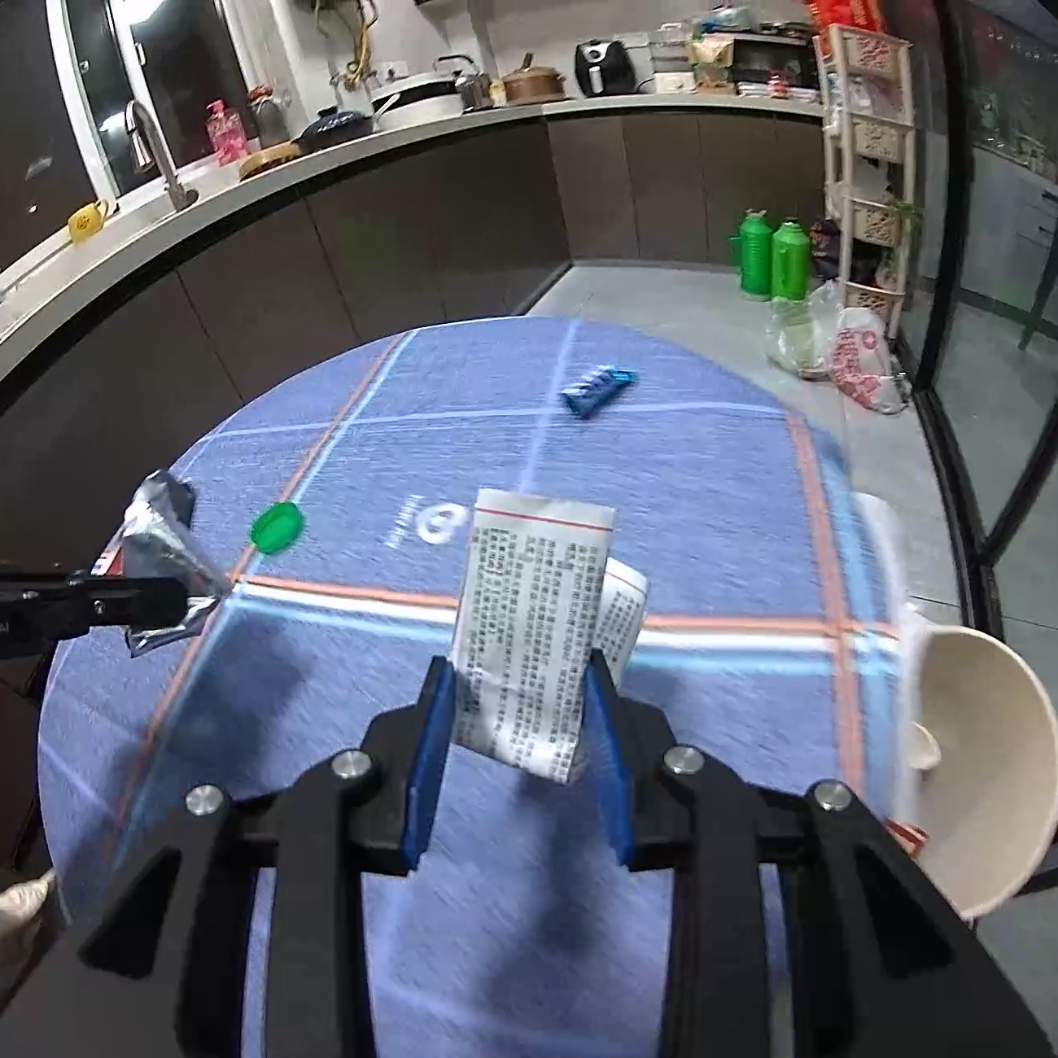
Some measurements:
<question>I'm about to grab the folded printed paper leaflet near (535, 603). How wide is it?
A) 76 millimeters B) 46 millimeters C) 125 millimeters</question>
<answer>B</answer>
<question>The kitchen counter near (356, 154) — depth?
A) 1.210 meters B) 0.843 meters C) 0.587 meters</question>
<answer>B</answer>
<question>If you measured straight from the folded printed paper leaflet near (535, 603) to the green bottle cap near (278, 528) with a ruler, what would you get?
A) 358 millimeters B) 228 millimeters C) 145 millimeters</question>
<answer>B</answer>
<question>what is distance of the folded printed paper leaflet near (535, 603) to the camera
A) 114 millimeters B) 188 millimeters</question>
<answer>A</answer>
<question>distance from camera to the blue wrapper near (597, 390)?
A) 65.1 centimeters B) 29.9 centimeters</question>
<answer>B</answer>
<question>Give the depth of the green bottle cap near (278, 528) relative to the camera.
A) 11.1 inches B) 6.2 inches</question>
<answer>A</answer>
